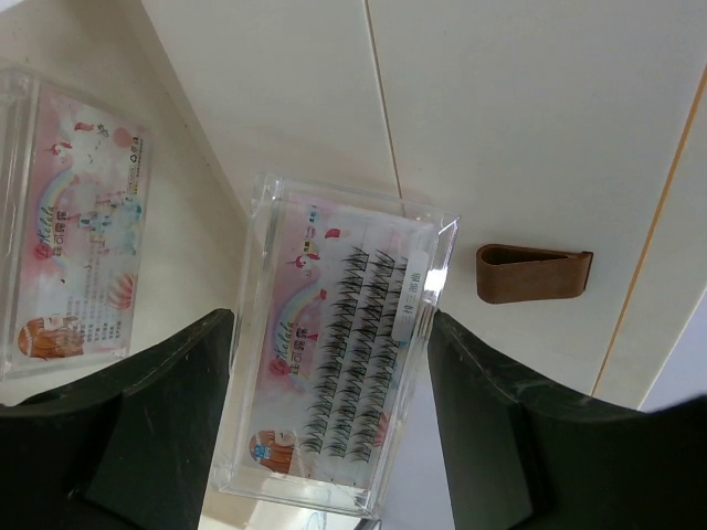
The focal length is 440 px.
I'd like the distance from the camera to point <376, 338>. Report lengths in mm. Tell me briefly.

From the lens, point <376, 338> is about 135 millimetres away.

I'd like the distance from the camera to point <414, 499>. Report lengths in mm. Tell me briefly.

From the lens, point <414, 499> is about 671 millimetres away.

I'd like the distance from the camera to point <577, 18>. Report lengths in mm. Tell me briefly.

From the lens, point <577, 18> is about 93 millimetres away.

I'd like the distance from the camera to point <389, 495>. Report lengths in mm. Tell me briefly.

From the lens, point <389, 495> is about 687 millimetres away.

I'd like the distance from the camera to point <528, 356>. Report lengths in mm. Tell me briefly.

From the lens, point <528, 356> is about 195 millimetres away.

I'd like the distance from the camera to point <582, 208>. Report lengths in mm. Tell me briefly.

From the lens, point <582, 208> is about 127 millimetres away.

